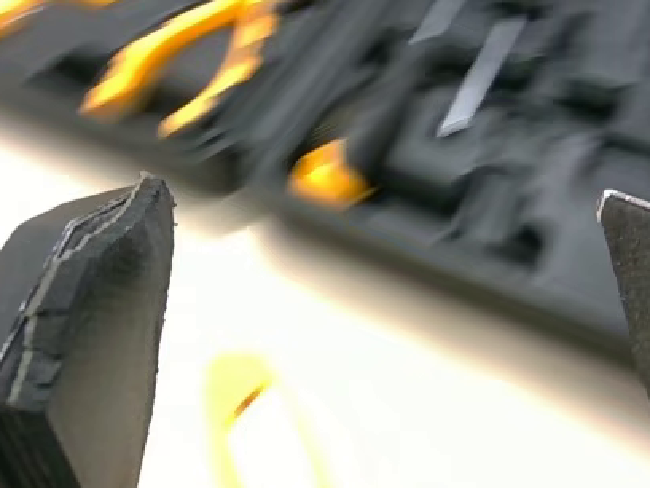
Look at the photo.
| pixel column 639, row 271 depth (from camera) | 8.7 centimetres |
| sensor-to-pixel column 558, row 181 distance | 20.4 centimetres |
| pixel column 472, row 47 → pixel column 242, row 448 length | 17.6 centimetres |
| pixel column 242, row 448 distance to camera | 17.1 centimetres |
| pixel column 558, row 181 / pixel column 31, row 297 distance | 18.0 centimetres |
